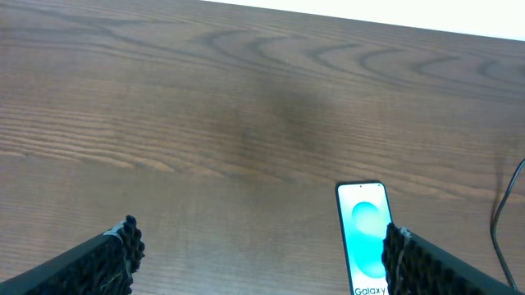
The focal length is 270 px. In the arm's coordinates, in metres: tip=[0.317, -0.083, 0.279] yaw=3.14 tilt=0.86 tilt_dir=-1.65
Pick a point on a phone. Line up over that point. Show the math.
Phone: pixel (365, 216)
Spot straight below the gripper: (243, 256)
Offset right in the image ≈ 0.173 m
Offset up in the image ≈ 0.054 m
Image right, in the arm's axes = (cos(yaw), sin(yaw)) = (cos(3.14), sin(3.14)) = (-1.000, 0.002)
Image up, in the arm's axes = (-sin(yaw), cos(yaw)) = (-0.002, -1.000)
Move = offset right × image right + offset up × image up = 0.173 × (-1.000, 0.002) + 0.054 × (-0.002, -1.000) = (-0.173, -0.054) m
Target = tip + move = (0.317, -0.083) + (-0.173, -0.054) = (0.144, -0.137) m
Length of the move = √((-0.173)² + (-0.054)²) = 0.181 m
Lined up before moving (within 0.02 m)? 0.181 ≥ 0.02, so no
